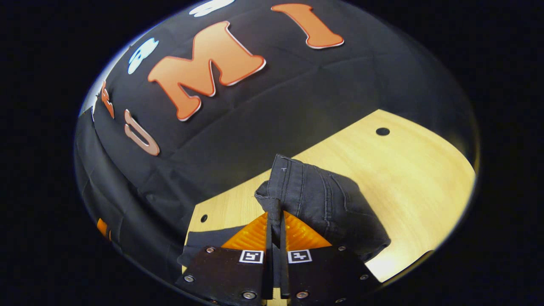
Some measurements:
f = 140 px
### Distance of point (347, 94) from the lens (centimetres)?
40 cm

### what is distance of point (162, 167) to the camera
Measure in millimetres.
514 mm

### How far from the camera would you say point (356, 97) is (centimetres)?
41 cm

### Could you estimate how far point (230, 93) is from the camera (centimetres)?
35 cm

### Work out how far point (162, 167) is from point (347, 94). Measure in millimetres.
895 mm

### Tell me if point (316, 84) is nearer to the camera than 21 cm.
no

